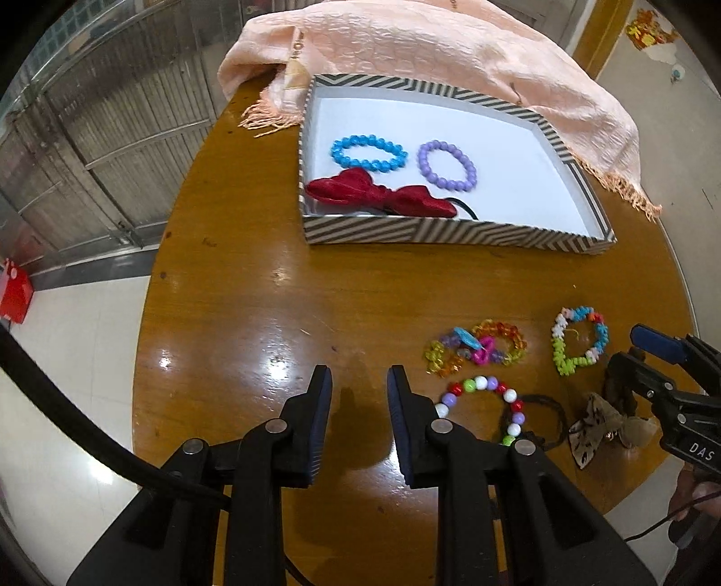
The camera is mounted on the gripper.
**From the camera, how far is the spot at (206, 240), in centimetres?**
20.0 centimetres.

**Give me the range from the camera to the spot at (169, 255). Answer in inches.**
7.6 inches.

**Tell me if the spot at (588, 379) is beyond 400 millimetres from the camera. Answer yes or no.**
No.

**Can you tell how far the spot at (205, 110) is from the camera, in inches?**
21.5 inches.

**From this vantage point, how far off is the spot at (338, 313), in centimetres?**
18.8 centimetres.

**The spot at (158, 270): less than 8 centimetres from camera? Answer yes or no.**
No.

